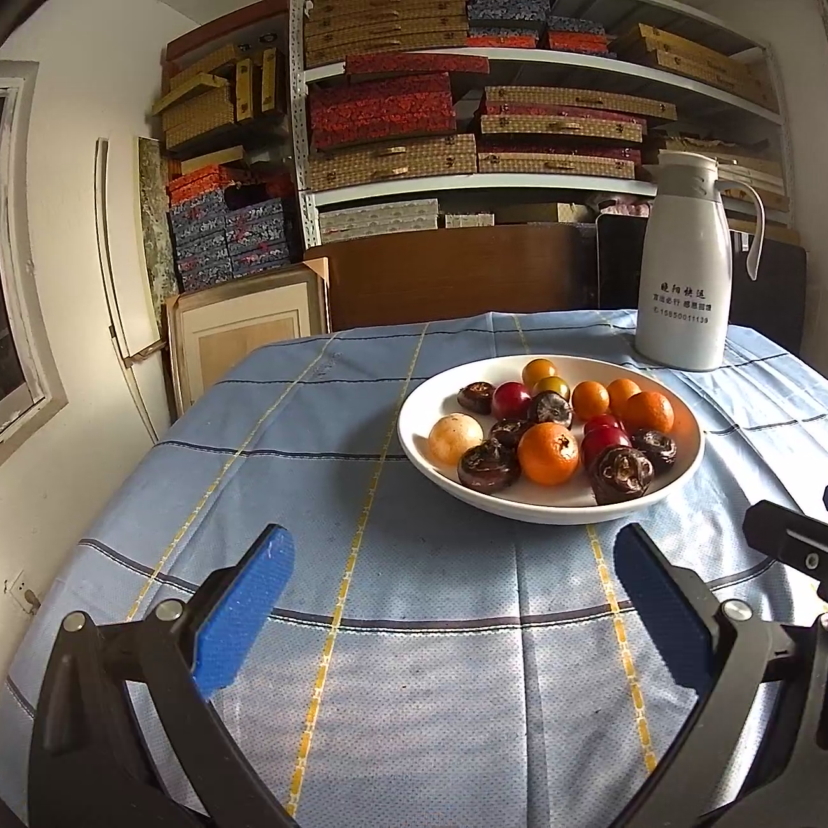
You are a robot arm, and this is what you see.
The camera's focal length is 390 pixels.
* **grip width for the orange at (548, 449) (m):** 0.043
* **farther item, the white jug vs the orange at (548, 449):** white jug
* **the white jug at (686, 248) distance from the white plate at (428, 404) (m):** 0.385
